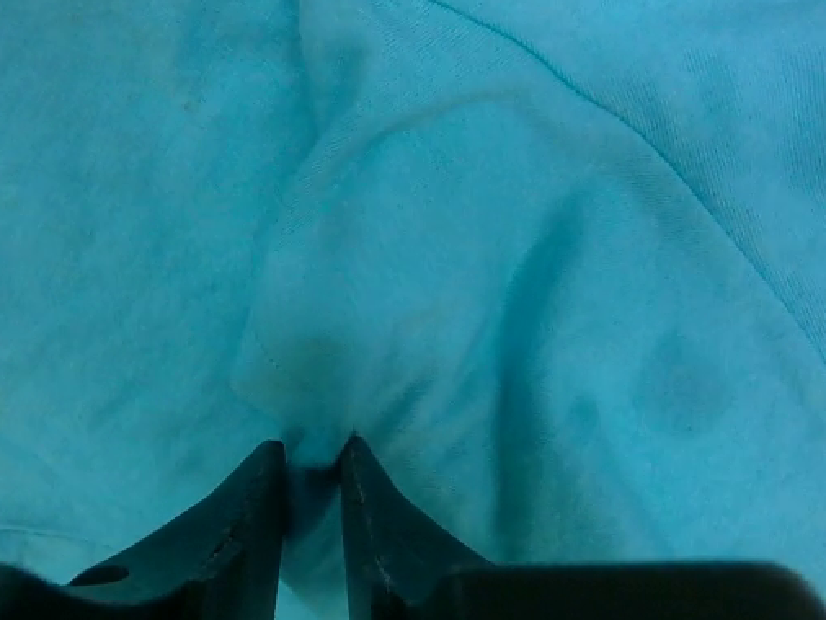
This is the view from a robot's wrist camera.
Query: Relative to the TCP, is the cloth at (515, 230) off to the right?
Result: yes
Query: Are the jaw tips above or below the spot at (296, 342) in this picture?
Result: Below.
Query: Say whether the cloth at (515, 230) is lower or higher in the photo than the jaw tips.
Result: Higher.
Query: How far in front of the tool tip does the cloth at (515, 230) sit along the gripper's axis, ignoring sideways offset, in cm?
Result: Roughly 2.9cm.
